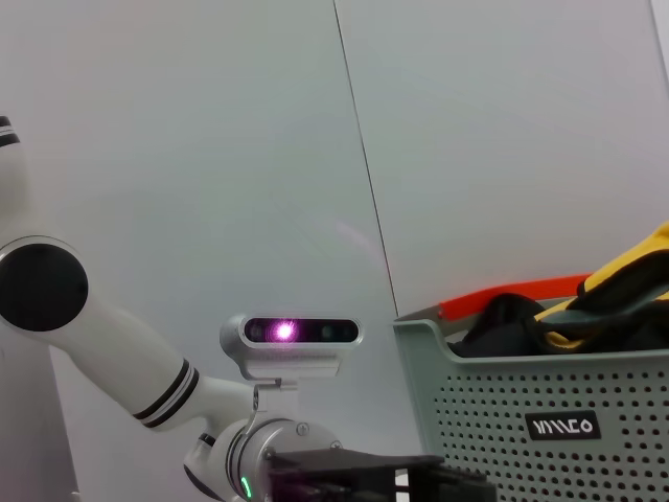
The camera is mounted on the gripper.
Give me the range from the camera to the point at (x=0, y=258).
Answer:
418 mm
Find the depth of the point at (x=408, y=452).
Answer:
742 mm
Quick one: depth of the point at (x=331, y=162)?
Answer:
749 mm
Camera distance of the point at (x=636, y=128)?
Answer:
780 mm
